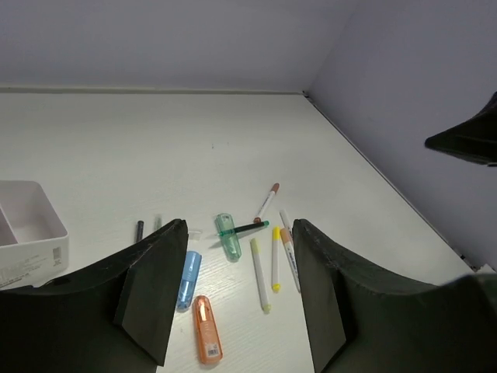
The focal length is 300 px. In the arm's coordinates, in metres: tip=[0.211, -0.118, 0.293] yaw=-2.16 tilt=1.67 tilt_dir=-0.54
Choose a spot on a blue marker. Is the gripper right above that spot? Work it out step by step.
Blue marker: pixel (194, 258)
Going straight down, the gripper lands: below the picture
Gap right in the picture ~ 0.023 m
Gap up in the picture ~ 0.150 m
Picture right, in the arm's axes = (cos(yaw), sin(yaw)) = (cos(-2.16), sin(-2.16)) = (-0.556, -0.831)
Picture up, in the arm's axes = (-sin(yaw), cos(yaw)) = (0.831, -0.556)
Move = gap right * picture right + gap up * picture up = 0.023 * (-0.556, -0.831) + 0.150 * (0.831, -0.556) = (0.112, -0.103) m
New position = tip + move = (0.211, -0.118) + (0.112, -0.103) = (0.323, -0.221) m
Length of the move = sqrt(0.112**2 + (-0.103)**2) = 0.152 m
Lined up (within 0.02 m)? 0.152 >= 0.02, so no
